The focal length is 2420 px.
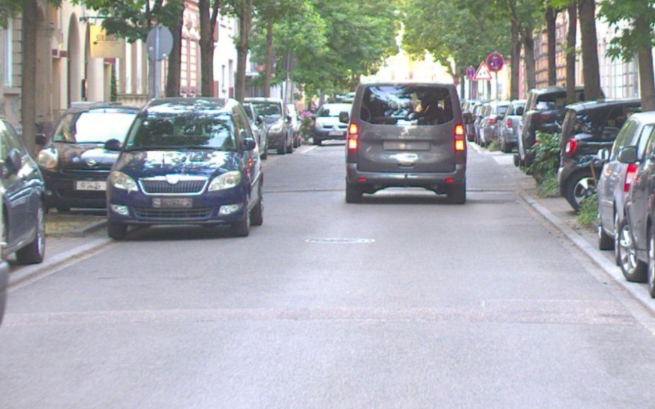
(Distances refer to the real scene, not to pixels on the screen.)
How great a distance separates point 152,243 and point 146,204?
1.45ft

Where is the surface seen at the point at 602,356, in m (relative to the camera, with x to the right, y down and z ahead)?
(1.69, 0.93, 14.84)

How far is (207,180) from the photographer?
90.5 ft

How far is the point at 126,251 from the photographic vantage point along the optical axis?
26528mm

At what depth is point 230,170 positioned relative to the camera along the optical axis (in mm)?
27721

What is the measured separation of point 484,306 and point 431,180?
59.1 ft

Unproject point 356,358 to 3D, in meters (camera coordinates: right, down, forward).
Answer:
(0.17, 0.90, 14.41)

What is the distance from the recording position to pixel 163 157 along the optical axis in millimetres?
28044

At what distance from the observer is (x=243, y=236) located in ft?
93.6

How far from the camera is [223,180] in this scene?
2755 cm

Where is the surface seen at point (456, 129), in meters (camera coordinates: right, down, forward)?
(1.93, -1.12, 36.35)

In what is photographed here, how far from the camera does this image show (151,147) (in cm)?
2835

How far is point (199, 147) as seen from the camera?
28.2 m

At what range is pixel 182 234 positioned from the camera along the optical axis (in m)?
28.5
